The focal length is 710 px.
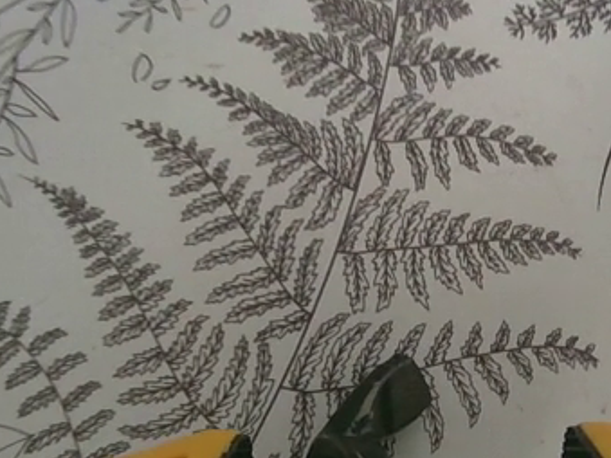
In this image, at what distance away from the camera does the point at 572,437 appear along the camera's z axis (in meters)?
0.085

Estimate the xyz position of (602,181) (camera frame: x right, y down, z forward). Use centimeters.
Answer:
(5.7, -0.9, 12.9)

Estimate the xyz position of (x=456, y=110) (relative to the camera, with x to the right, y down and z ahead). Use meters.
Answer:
(0.028, -0.022, 0.130)

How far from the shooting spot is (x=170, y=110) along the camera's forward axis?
12.8cm

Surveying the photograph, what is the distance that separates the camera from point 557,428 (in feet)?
0.404

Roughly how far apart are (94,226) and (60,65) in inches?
1.14

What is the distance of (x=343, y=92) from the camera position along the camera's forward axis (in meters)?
0.130

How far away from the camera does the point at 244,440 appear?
92 millimetres

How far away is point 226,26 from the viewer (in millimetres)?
130

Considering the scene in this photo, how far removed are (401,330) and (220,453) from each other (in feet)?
0.160

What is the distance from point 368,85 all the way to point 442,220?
2.8 centimetres

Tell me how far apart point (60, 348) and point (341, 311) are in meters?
0.046

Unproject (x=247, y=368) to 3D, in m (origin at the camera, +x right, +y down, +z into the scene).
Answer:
(-0.009, 0.023, 0.123)

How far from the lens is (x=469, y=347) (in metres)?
0.124

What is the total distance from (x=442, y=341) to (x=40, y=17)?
9.1 cm

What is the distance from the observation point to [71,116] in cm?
12.7

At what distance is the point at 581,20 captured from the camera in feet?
0.438

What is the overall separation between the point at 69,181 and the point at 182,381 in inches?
1.53
